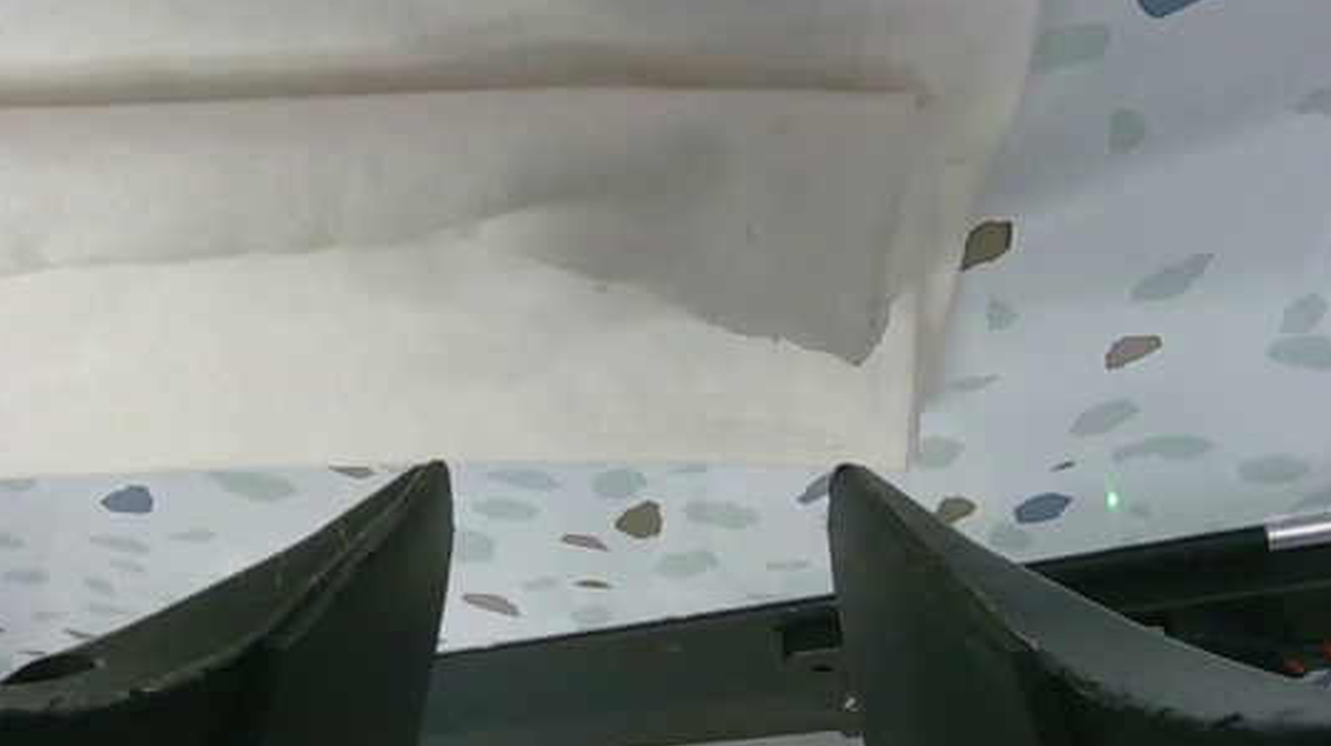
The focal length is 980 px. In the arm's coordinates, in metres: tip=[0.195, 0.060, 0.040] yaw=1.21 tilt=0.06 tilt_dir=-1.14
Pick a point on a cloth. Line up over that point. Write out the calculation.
Cloth: at (309, 105)
Spot straight below the gripper: (646, 312)
Offset right in the image ≈ -0.047 m
Offset up in the image ≈ 0.044 m
Image right, in the arm's axes = (cos(yaw), sin(yaw)) = (cos(1.21), sin(1.21)) = (0.353, 0.936)
Image up, in the arm's axes = (-sin(yaw), cos(yaw)) = (-0.936, 0.353)
Move = offset right × image right + offset up × image up = -0.047 × (0.353, 0.936) + 0.044 × (-0.936, 0.353) = (-0.058, -0.028) m
Target = tip + move = (0.195, 0.060) + (-0.058, -0.028) = (0.137, 0.032) m
Length of the move = √((-0.058)² + (-0.028)²) = 0.064 m
Lined up before moving (within 0.02 m)? 0.064 ≥ 0.02, so no
